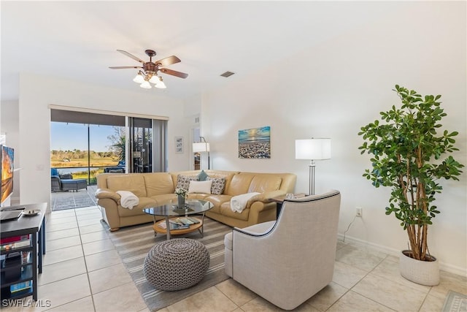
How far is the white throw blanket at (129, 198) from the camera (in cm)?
340.2
